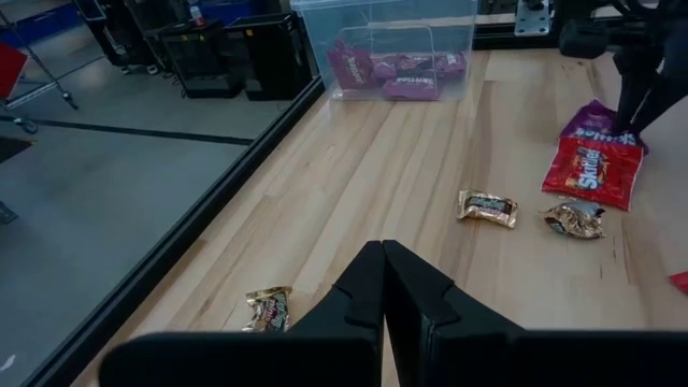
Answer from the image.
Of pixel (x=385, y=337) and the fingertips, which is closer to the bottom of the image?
Pixel (x=385, y=337).

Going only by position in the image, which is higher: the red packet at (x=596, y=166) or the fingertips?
The red packet at (x=596, y=166).

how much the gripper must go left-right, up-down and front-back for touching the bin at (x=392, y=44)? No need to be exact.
5 cm to the right, then 9 cm up, then 41 cm forward.

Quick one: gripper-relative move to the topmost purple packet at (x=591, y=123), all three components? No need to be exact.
26 cm to the right, then 0 cm up, then 29 cm forward.

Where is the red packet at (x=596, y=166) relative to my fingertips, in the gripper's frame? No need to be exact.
23 cm to the right, then 3 cm down, then 22 cm forward.

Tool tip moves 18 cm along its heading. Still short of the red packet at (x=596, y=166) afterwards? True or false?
True.

